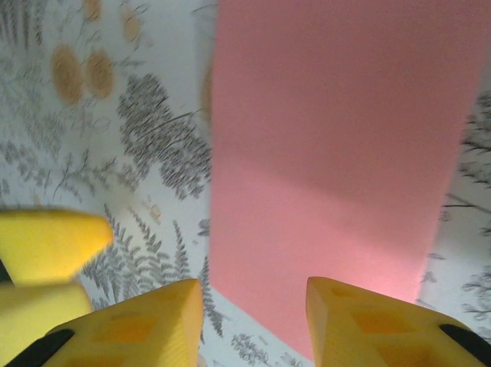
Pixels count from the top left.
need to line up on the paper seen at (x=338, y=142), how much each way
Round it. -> 3 cm to the right, then 3 cm up
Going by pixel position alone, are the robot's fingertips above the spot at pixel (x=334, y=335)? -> yes
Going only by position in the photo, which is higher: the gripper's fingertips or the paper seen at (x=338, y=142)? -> the paper seen at (x=338, y=142)
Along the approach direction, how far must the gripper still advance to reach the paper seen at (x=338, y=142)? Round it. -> ~4 cm
